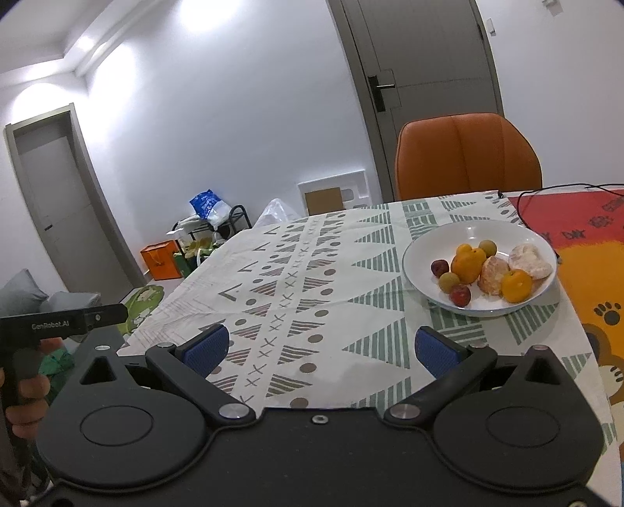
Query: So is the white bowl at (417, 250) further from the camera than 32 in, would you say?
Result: no
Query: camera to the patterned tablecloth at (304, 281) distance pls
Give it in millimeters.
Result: The depth is 452 mm.
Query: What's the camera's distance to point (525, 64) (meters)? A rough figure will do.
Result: Roughly 0.87 m from the viewpoint.
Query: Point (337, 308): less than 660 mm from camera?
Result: yes
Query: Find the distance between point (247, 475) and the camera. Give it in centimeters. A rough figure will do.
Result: Maybe 4 cm.
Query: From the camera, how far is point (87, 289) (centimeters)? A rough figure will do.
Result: 202 cm.
